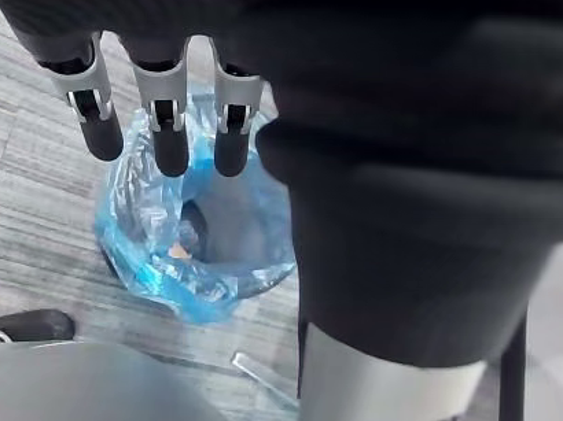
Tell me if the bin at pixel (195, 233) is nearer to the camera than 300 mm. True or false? false
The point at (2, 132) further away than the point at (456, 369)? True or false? true
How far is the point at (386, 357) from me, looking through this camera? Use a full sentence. From the viewpoint of this photo, the point at (386, 357) is 67 mm away.
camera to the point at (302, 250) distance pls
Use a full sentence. The distance from the camera to the point at (302, 250) is 72 mm.
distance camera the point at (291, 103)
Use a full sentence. The distance from the camera to the point at (291, 103) comes out to 63 mm.
